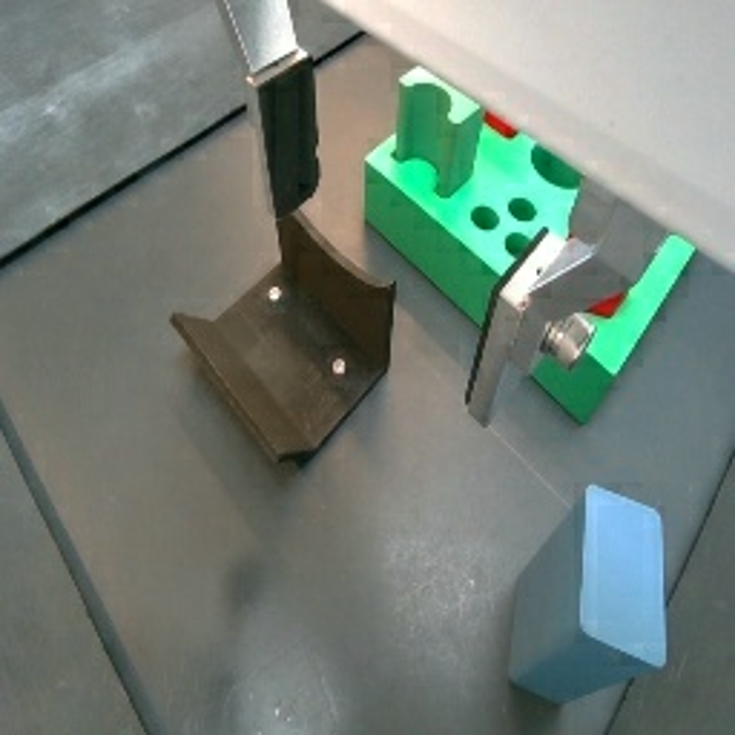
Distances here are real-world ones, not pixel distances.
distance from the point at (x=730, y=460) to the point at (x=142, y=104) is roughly 0.60 meters
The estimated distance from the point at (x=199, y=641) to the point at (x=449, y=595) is 0.15 meters.
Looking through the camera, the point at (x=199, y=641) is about 0.26 meters away.
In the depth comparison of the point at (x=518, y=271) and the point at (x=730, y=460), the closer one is the point at (x=518, y=271).
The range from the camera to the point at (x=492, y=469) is 0.31 meters.
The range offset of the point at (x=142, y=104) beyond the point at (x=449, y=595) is 0.22 meters.
